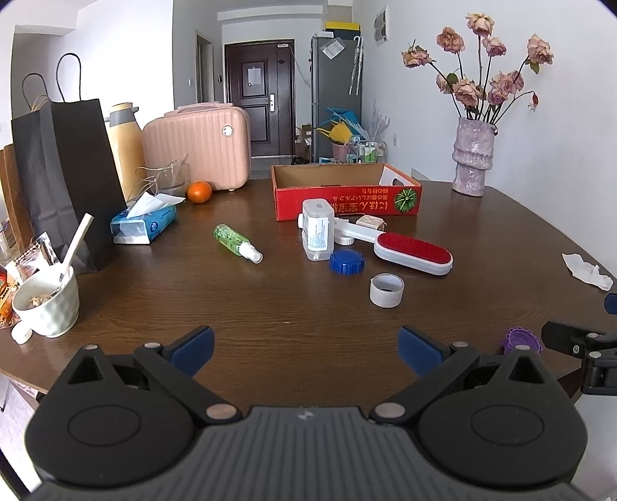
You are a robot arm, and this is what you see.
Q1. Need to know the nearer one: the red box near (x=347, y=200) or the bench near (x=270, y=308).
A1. bench

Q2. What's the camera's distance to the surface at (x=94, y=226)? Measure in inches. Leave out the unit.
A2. 17.4

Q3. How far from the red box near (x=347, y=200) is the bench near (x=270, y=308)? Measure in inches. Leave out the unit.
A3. 12.7

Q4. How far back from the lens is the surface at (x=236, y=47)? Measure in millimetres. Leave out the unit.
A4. 3857

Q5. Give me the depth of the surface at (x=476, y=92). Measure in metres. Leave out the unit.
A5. 0.532

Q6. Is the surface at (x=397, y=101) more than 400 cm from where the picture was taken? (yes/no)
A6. no

